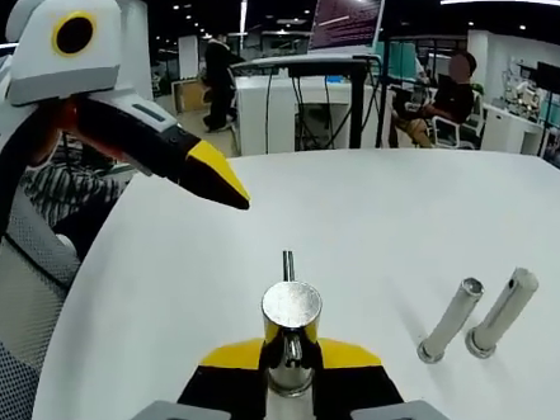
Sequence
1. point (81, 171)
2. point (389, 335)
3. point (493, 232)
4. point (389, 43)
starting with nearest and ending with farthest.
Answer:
point (389, 335), point (493, 232), point (81, 171), point (389, 43)

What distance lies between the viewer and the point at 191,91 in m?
4.57

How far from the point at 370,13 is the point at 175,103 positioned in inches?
207.09

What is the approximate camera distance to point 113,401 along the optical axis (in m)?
0.10

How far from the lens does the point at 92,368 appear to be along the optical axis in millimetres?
122

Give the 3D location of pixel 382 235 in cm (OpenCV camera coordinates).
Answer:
(10.0, 2.4, 24.7)

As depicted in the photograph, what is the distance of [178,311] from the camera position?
17.2 centimetres

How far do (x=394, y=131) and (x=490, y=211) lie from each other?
210.2 centimetres

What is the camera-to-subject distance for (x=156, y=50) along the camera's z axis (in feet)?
14.38

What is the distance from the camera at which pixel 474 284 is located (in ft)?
0.34

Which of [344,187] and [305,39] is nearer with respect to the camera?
[344,187]

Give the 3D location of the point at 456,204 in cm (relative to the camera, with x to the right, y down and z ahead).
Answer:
(23.0, -0.9, 29.8)

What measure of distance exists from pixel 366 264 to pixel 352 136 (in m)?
0.60

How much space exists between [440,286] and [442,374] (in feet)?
0.27

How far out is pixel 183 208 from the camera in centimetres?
30.0

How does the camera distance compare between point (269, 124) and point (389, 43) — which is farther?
point (269, 124)

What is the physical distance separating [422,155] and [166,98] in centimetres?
548.4

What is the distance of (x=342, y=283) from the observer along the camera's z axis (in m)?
0.20

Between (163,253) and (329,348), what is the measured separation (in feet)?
0.60

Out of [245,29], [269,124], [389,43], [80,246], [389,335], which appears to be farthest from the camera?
[245,29]

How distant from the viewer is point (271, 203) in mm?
302

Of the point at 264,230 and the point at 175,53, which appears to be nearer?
the point at 264,230

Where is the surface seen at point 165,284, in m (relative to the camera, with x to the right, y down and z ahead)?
(-0.091, 0.059, 0.195)
